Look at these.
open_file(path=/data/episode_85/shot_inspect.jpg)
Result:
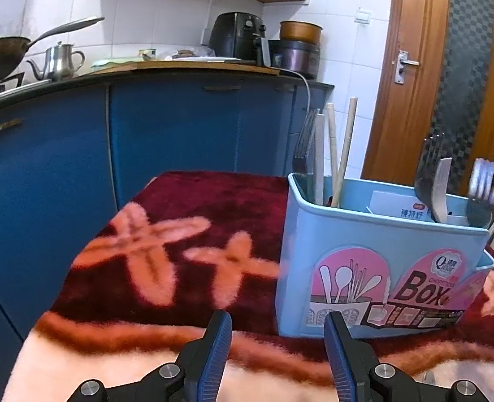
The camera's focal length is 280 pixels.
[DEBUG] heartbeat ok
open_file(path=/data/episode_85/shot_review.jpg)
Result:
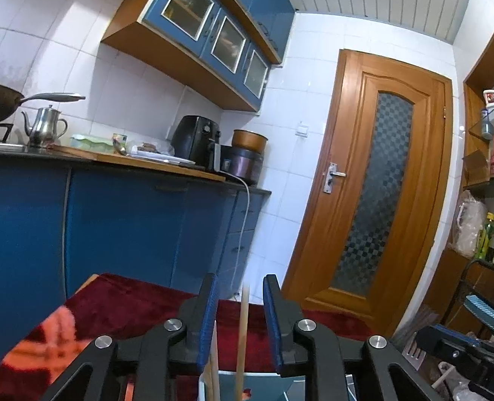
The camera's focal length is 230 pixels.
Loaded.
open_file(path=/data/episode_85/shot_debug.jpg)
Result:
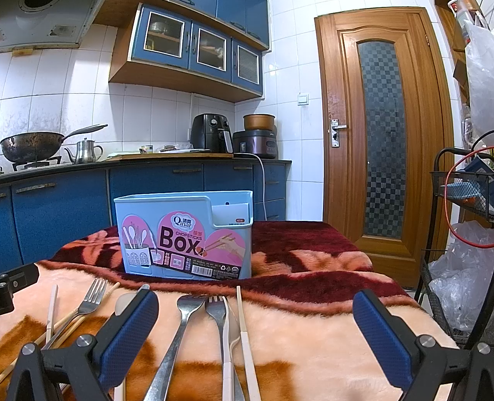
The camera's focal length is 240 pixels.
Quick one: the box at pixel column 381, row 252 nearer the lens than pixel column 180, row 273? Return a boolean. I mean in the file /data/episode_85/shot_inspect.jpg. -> True
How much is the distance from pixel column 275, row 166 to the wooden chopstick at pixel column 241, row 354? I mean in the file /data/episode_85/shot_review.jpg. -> About 148.8 cm apart.
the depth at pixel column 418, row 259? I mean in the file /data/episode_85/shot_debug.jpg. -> Maybe 113.2 cm.
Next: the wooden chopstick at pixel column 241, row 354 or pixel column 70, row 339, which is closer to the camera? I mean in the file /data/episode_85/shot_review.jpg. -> The wooden chopstick at pixel column 241, row 354 is closer to the camera.
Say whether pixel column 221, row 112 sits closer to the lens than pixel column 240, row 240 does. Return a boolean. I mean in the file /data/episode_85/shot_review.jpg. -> False
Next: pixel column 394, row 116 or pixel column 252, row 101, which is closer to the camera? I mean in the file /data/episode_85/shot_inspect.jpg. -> Pixel column 252, row 101, I think.
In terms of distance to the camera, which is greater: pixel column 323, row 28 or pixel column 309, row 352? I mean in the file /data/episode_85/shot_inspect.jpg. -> That would be pixel column 323, row 28.
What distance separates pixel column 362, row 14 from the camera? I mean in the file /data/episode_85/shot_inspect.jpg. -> Around 117.5 cm.
